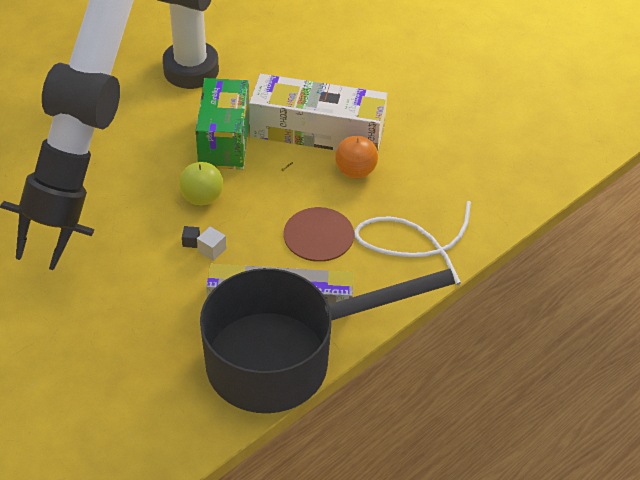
> Estimate how far from the lens the coaster @ [318, 234] is. Give it in meters. Round it. Reply in plain English.
It's 1.8 m away.
> depth check: the box @ [223, 123] vs the spot at pixel [41, 479], which is farther
Reply in plain English.
That's the box @ [223, 123].
> How far does the cube @ [211, 243] lie from the point of view of this shot? Give it in meters. Round it. Reply in plain English.
Close to 1.7 m.
> how far apart the box @ [223, 123] and the cube @ [211, 243]
Give it in meters. Round it. Reply in plain English.
~0.2 m
> i need the depth for the spot at pixel [467, 309]
Give it in meters. Round it. Reply in plain English.
The camera is 2.8 m from the spot at pixel [467, 309].
> Farther one, the spot at pixel [7, 222] or the spot at pixel [66, 146]? Reply in plain English.
Farther: the spot at pixel [7, 222]
> So how far away from us is the spot at pixel [290, 79] in this picture? Give it in meters. Round it. Reply in plain English.
That's 1.9 m.
